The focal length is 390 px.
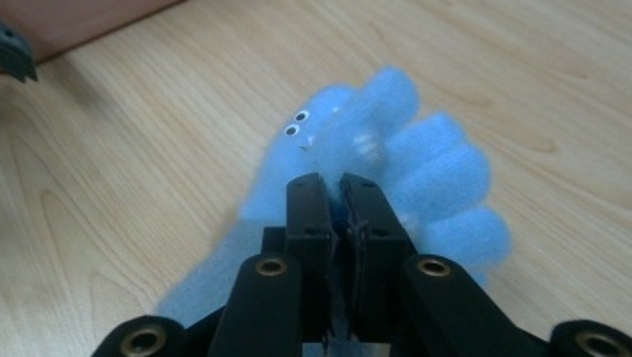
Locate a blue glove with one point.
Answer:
[413,181]

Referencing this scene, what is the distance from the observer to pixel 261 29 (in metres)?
0.265

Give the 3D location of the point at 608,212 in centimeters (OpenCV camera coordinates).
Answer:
(14.3, 1.7, 19.6)

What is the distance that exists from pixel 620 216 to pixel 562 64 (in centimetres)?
10.7

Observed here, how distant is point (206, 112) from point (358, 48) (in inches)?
4.24

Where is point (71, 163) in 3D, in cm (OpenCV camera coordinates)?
(-13.4, -0.8, 20.3)

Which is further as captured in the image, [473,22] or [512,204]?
[473,22]

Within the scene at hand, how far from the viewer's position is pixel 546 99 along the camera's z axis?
0.235 m

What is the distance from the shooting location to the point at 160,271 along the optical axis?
0.172m

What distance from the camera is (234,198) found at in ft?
0.636

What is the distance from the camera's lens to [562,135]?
222 mm

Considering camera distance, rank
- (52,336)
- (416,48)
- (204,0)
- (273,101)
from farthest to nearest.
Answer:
(204,0) > (416,48) > (273,101) > (52,336)

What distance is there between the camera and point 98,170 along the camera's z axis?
200mm

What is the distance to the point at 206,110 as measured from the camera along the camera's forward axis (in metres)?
0.225

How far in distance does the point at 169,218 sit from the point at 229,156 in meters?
0.046

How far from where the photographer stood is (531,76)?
246 mm

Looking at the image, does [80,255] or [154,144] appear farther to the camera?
[154,144]

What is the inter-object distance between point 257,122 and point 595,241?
0.179m
